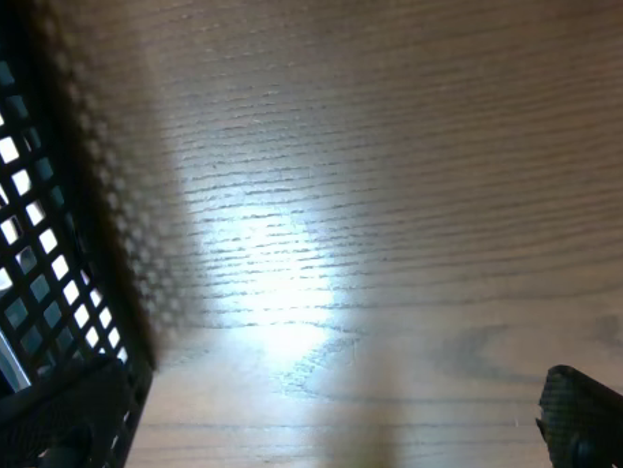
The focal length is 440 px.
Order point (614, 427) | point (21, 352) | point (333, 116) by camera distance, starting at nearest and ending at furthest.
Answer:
point (614, 427) → point (21, 352) → point (333, 116)

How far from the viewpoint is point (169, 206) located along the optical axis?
21.1 centimetres

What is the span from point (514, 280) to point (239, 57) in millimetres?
164

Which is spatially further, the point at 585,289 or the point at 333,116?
the point at 585,289

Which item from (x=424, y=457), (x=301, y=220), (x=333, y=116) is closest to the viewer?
(x=333, y=116)

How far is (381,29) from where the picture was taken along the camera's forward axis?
0.17 meters

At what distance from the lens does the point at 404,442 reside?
10.69 inches

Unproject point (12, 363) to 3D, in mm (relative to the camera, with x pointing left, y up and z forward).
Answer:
(100, -44, 152)

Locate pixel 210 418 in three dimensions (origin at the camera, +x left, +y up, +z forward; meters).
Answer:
(0.061, -0.113, 0.273)

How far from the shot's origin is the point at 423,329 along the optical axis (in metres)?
0.23

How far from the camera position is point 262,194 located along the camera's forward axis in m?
0.20

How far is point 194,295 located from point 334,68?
13.3 cm

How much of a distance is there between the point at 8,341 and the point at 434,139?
0.17 meters

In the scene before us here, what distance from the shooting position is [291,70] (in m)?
0.18

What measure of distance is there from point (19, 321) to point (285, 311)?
117 millimetres

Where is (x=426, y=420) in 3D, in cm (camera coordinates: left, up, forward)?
(-6.9, -11.2, 26.2)

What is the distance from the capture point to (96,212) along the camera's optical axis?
215 millimetres

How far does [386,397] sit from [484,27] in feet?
0.65

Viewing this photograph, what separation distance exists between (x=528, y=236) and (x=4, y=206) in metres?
0.21

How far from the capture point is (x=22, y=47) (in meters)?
0.18

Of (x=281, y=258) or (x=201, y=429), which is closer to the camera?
(x=281, y=258)

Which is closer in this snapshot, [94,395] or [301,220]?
[94,395]

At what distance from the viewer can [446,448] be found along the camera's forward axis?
0.27 meters
